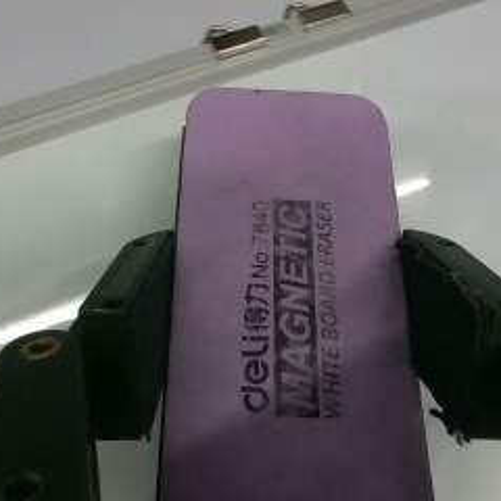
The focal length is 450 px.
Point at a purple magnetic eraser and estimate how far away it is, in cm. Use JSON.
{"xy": [295, 412], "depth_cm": 7.6}
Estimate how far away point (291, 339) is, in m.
0.081
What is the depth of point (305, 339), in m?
0.081
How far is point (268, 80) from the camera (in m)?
0.152
